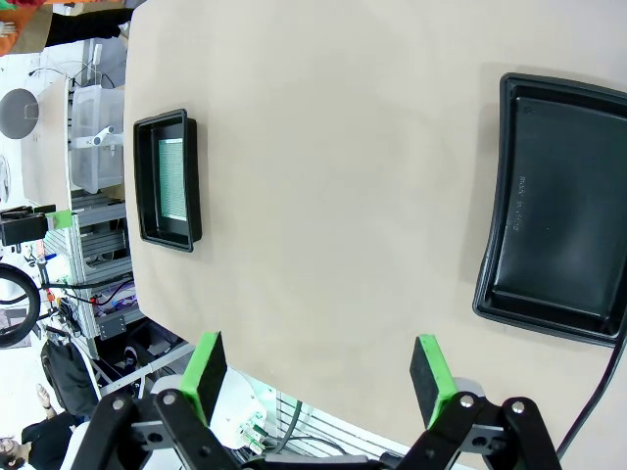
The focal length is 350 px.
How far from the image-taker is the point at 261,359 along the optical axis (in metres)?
0.464

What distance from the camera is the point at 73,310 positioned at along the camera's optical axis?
1.392 m

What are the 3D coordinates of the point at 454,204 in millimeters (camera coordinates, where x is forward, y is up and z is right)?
(281, 34, 121)

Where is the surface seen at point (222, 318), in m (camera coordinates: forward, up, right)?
(0.491, -0.108, -0.130)

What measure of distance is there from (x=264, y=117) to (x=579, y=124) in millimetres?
315

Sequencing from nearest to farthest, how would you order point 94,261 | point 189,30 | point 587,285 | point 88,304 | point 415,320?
point 587,285 → point 415,320 → point 189,30 → point 88,304 → point 94,261

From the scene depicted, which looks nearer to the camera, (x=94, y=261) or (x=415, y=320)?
(x=415, y=320)

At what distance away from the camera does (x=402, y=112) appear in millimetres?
288

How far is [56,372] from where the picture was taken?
1.283 metres

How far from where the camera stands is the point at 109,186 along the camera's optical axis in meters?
1.548

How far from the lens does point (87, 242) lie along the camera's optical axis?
1867 mm

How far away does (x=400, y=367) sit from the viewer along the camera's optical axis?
0.345 metres

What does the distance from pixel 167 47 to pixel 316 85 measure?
0.291 meters

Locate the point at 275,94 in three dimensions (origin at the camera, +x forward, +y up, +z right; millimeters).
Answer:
(357, 163, -40)

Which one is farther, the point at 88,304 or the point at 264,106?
the point at 88,304

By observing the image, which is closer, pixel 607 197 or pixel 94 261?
pixel 607 197

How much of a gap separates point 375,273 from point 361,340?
8.0 centimetres

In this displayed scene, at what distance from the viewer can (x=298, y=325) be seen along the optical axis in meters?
0.411

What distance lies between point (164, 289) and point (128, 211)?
0.540ft

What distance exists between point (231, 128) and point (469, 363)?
371mm

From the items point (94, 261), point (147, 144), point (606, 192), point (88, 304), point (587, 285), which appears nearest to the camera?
point (606, 192)

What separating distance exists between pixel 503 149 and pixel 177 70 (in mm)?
437

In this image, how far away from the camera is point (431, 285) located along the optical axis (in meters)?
0.308
